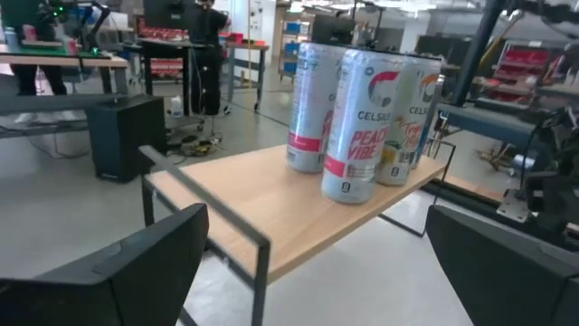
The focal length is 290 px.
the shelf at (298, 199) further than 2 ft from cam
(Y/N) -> N.
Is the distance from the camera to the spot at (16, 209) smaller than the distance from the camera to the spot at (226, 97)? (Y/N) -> Y.
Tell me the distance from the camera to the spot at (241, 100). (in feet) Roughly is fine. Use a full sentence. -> In camera coordinates, the spot at (241, 100) has a depth of 13 ft.
